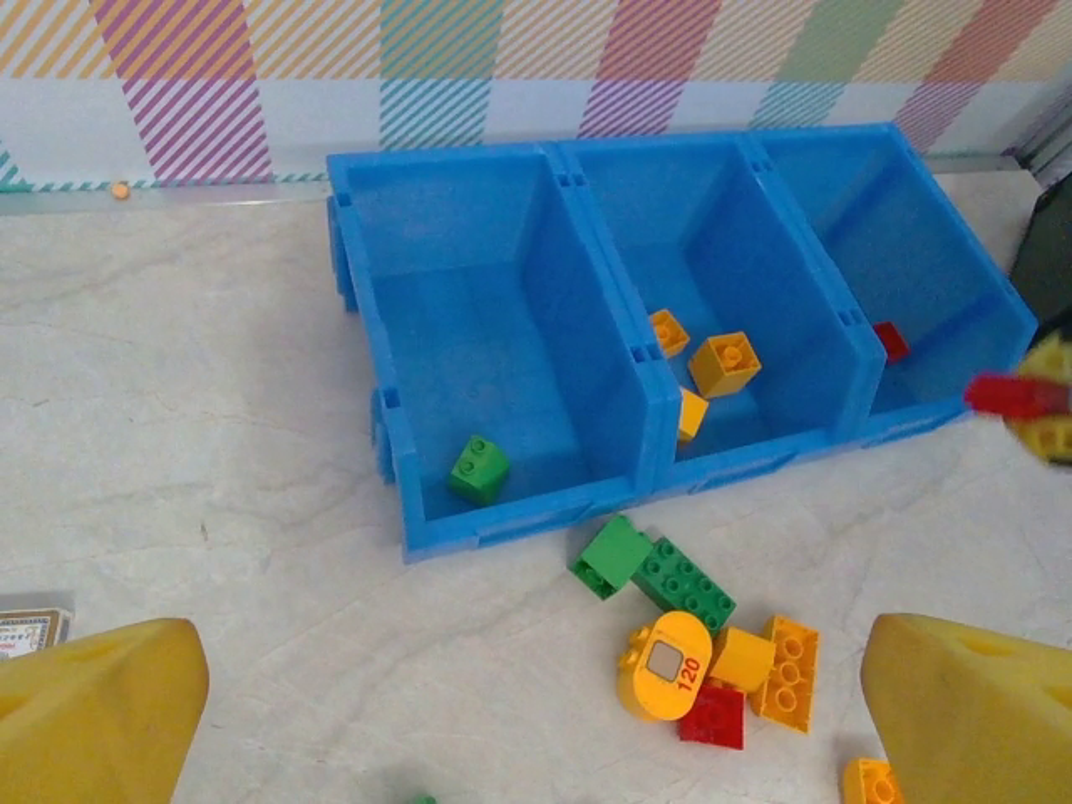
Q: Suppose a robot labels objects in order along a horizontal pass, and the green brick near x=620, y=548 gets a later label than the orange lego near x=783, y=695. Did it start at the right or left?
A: right
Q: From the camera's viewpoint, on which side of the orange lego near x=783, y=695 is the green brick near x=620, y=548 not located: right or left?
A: right
